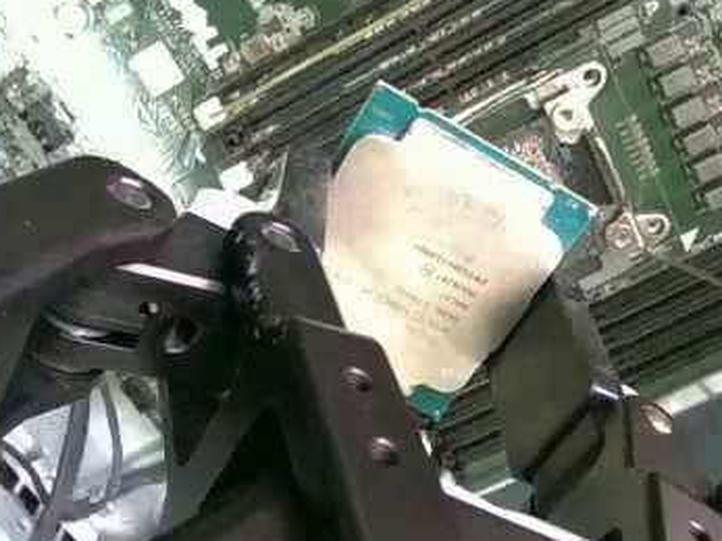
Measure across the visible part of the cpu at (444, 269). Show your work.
Real size ≈ 4.1 cm
Opposite edges: (329, 199), (519, 315)
Size in pixels = sqrt((519 - 329)^2 + (315 - 199)^2) = 223 px
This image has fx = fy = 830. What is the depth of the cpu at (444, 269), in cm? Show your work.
Distance = focal length * real size / size in pixels = 830 * 4.1 / 223 = 15.3 cm
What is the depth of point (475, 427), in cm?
30.6
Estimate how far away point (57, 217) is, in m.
0.09
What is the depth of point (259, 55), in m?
0.25
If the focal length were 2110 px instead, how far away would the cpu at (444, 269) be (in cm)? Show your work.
Distance = focal length * real size / size in pixels = 2110 * 4.1 / 223 = 38.8 cm
